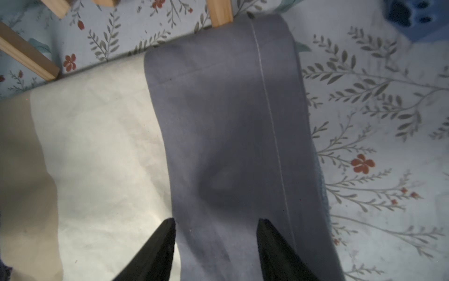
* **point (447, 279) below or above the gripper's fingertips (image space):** below
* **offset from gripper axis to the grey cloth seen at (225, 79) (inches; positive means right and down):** +0, -3
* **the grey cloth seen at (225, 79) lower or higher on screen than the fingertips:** higher
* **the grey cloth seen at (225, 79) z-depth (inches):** 4
